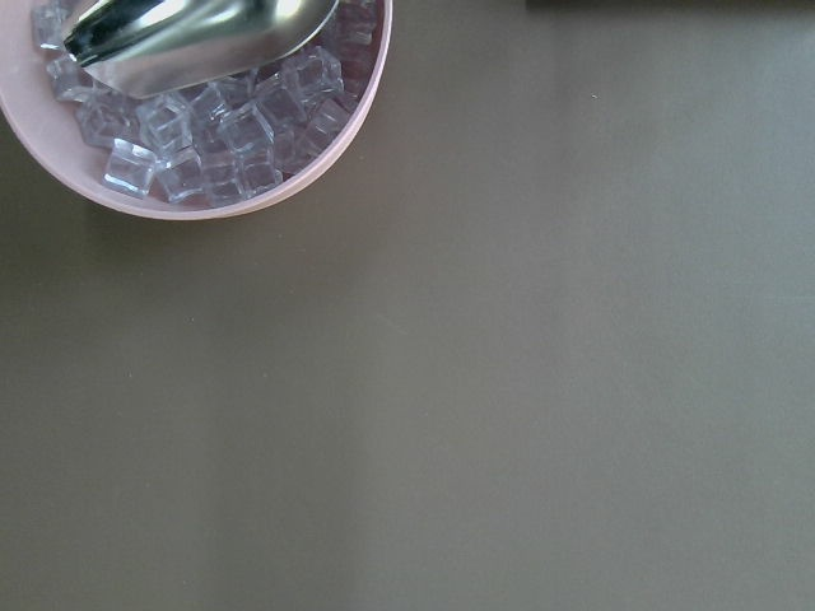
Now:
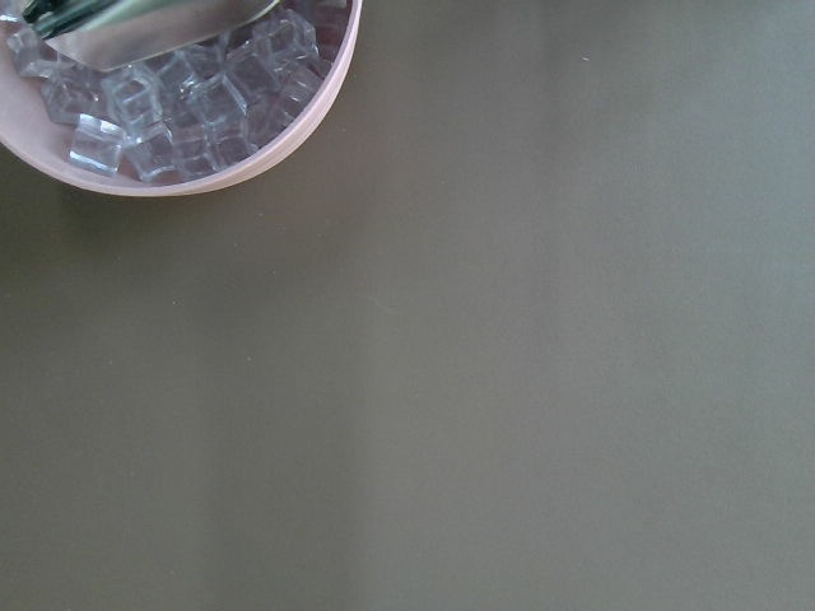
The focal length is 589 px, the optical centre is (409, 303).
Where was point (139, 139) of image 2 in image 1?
[169, 163]
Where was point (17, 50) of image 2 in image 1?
[55, 75]
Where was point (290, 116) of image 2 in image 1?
[316, 146]
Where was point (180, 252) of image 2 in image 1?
[200, 271]
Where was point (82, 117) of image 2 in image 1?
[116, 142]
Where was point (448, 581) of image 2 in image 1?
[454, 597]
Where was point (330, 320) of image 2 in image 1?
[344, 339]
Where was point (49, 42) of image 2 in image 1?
[87, 69]
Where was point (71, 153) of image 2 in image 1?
[106, 175]
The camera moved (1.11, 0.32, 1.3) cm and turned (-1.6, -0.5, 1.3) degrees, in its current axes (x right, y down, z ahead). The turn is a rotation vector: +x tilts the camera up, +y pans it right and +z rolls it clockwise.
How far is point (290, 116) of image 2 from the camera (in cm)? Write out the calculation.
In image 1: (316, 146)
Lens distortion: small
With the camera's turn undone = (316, 146) rotated by (1.6, 0.5, -1.3) degrees = (317, 131)
Shift in x = 317 - 290 = 27 px
Pixels from centre = 317 - 409 = -92 px
Depth = (focal length * move right - pixels from centre * move ahead) / shift = (589 * 1.11 - (-92) * 1.3) / 27 = (653.79 - (-119.6)) / 27 = 773.39 / 27 = 28.6 cm
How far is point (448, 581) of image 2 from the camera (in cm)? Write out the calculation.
In image 1: (454, 597)
Lens distortion: small
With the camera's turn undone = (454, 597) rotated by (1.6, 0.5, -1.3) degrees = (465, 576)
Shift in x = 465 - 448 = 17 px
Pixels from centre = 465 - 409 = 56 px
Depth = (focal length * move right - pixels from centre * move ahead) / shift = (589 * 1.11 - 56 * 1.3) / 17 = (653.79 - 72.8) / 17 = 580.99 / 17 = 34.2 cm
